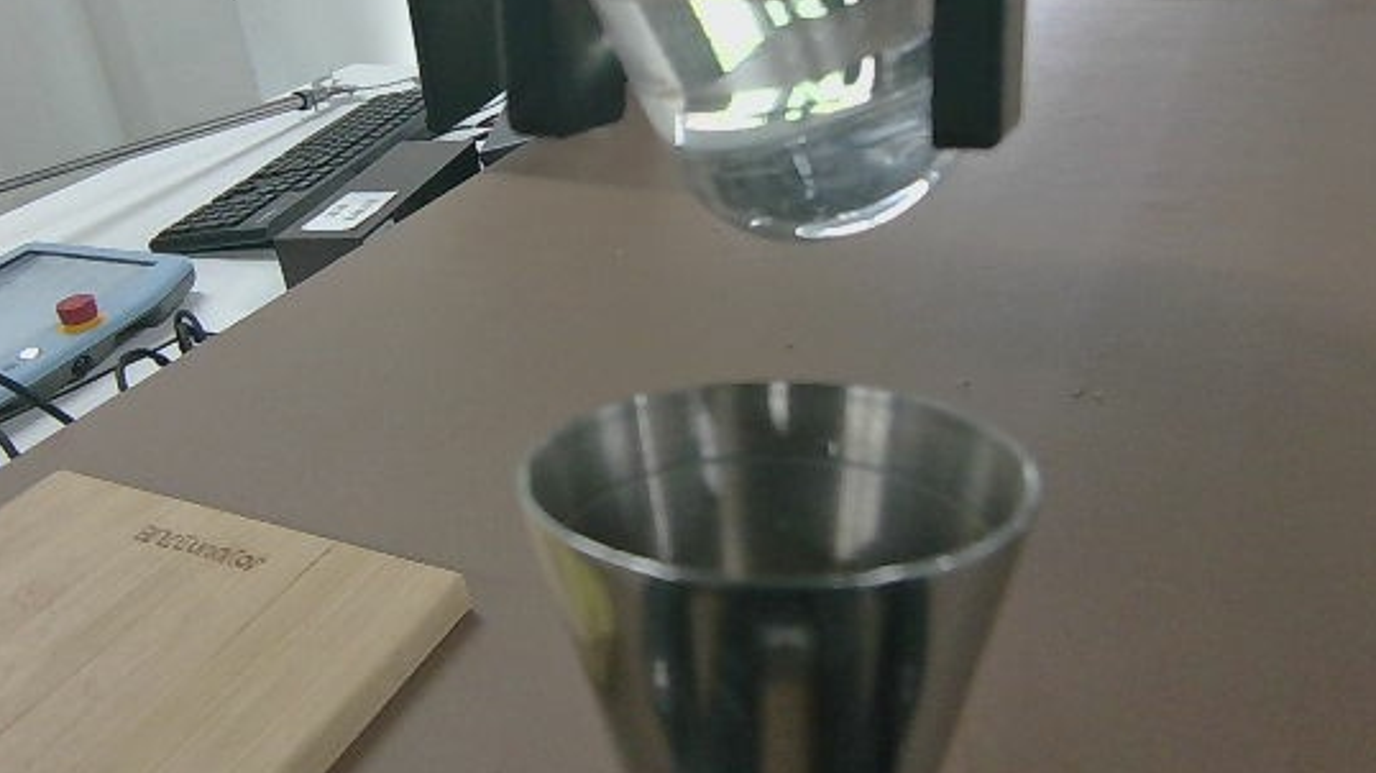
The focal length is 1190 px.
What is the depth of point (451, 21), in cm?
94.7
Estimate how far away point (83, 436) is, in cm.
62.5
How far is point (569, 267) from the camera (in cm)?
75.0
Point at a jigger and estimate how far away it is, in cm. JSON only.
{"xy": [776, 559], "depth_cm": 28.6}
